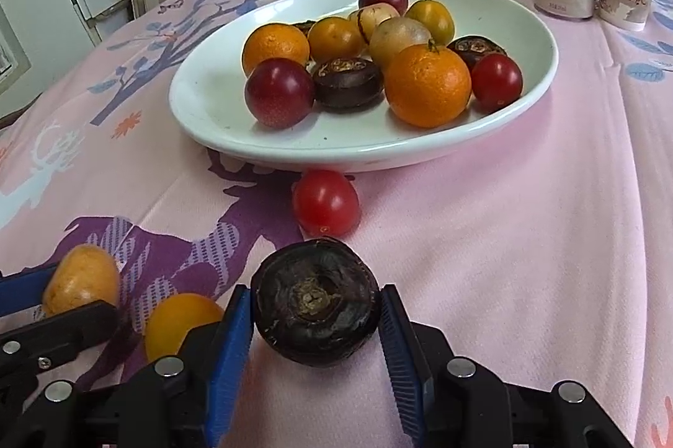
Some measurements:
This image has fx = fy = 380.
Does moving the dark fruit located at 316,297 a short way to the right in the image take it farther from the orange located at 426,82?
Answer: no
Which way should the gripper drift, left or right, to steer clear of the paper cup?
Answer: left
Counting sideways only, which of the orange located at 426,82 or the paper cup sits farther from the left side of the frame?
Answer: the paper cup
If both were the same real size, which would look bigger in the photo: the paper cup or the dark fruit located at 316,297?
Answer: the dark fruit
